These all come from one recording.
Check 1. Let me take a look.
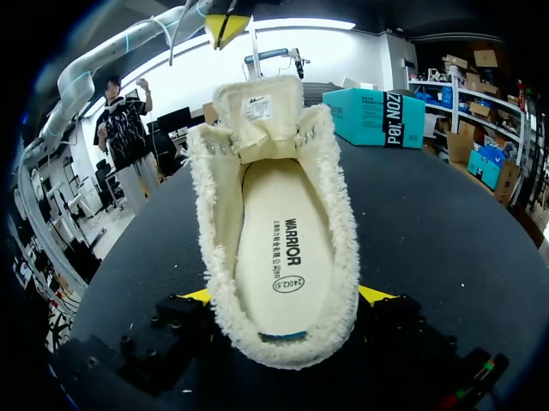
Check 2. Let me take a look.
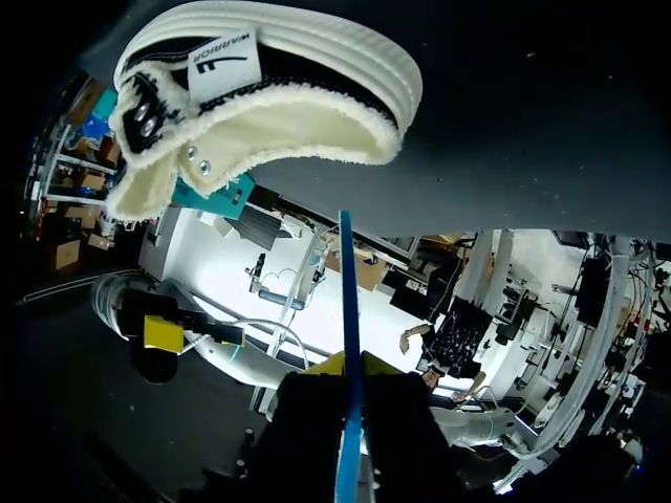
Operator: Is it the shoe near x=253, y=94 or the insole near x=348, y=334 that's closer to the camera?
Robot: shoe
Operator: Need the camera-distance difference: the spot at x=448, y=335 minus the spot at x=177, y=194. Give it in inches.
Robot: 50.0
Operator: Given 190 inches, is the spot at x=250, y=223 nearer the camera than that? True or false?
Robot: true
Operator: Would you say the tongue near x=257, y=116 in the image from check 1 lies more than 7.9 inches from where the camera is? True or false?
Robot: false
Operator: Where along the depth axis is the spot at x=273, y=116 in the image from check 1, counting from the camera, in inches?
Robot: 5.9
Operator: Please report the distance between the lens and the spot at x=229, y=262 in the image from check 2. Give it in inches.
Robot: 118.1
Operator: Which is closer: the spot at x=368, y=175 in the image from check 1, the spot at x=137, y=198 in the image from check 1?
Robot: spot at x=368, y=175 in the image from check 1
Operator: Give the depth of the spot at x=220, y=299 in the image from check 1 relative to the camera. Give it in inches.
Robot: 2.6
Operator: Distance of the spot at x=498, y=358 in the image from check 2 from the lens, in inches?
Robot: 125.8
